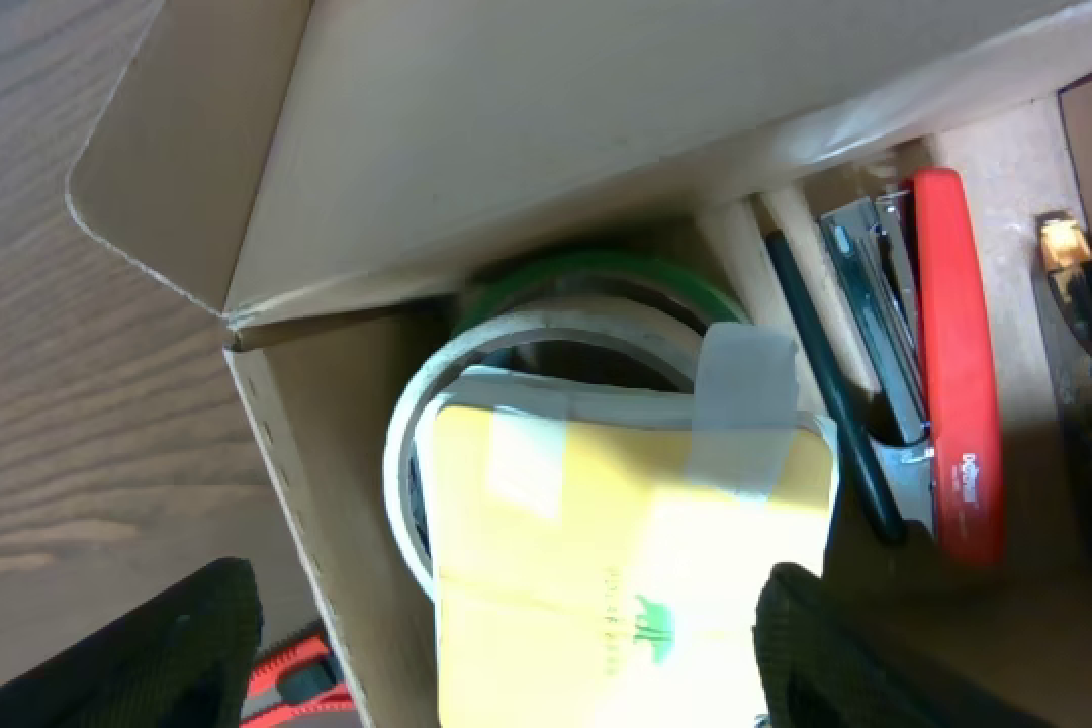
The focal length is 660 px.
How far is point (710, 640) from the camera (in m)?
0.112
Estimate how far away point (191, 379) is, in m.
0.269
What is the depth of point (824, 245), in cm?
17.7
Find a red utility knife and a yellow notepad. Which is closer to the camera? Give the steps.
Red utility knife: at (953, 342), depth ~ 15.6 cm
Yellow notepad: at (603, 559), depth ~ 11.7 cm
Compare the depths: 11.7 < 15.6
Closer: yellow notepad
